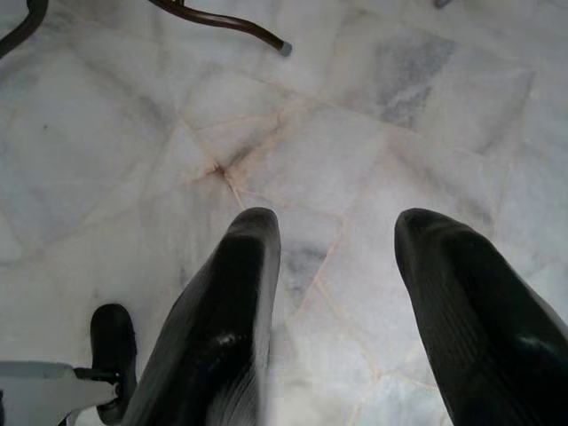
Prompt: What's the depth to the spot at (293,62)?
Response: 78.9 centimetres.

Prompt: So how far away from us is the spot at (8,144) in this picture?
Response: 75.9 centimetres.

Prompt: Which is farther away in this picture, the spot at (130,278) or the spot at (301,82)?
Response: The spot at (301,82).

